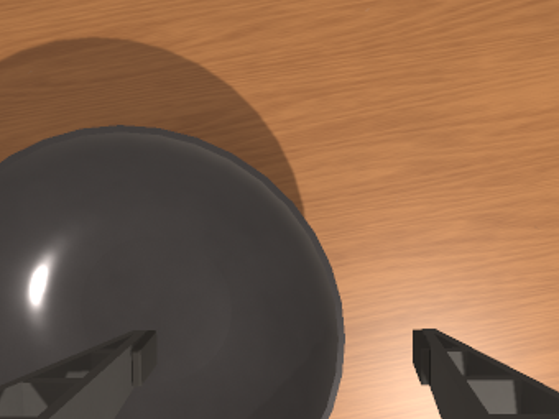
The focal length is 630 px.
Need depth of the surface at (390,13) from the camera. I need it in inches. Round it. 12 inches
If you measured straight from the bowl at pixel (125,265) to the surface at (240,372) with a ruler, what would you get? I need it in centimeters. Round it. 8 centimeters
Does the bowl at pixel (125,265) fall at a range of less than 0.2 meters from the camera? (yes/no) no
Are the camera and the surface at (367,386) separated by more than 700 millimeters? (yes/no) no
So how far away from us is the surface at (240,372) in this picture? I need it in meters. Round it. 0.33 meters
